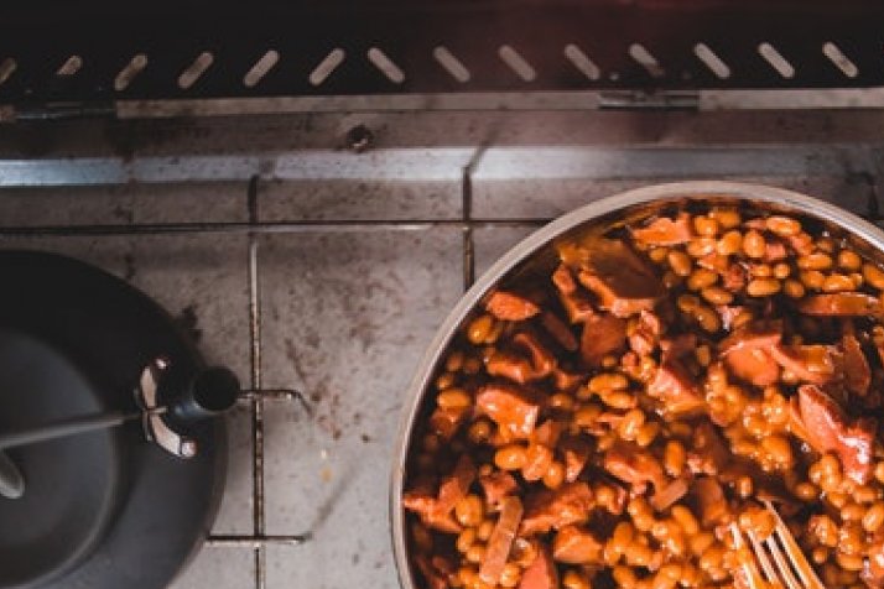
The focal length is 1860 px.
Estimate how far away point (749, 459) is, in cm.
68.6
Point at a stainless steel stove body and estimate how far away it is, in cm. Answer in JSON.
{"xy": [292, 517], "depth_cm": 76.5}
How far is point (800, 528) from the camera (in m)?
0.68
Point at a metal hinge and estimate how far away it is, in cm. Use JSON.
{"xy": [65, 110], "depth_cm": 76.2}
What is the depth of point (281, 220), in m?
0.77
